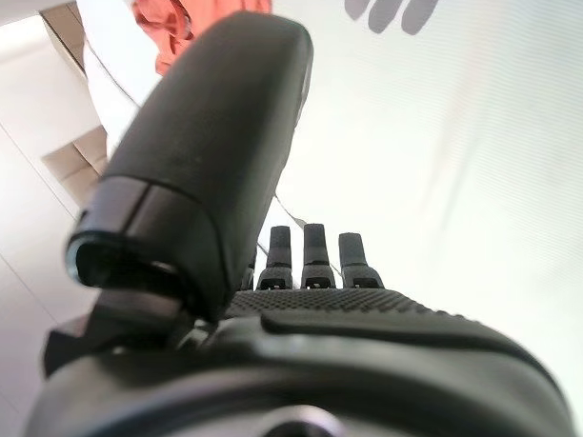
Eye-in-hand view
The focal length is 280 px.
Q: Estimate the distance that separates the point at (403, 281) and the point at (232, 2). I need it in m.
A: 0.459 m
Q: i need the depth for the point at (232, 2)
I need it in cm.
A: 35.3 cm
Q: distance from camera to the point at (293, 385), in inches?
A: 1.9 in
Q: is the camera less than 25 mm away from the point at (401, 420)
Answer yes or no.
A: no
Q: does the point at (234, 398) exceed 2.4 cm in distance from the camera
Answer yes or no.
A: yes
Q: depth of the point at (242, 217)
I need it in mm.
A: 59 mm
